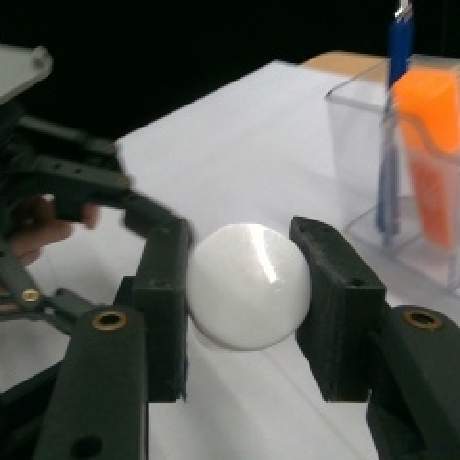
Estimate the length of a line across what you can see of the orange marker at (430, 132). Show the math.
Physical size ≈ 8.9 cm
Opposite edges: (423, 70), (443, 247)
Size in the image = √((443 − 423)² + (247 − 70)²) = 178 px
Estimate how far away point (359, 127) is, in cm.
22.2
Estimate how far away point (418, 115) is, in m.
0.191
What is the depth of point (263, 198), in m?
0.352
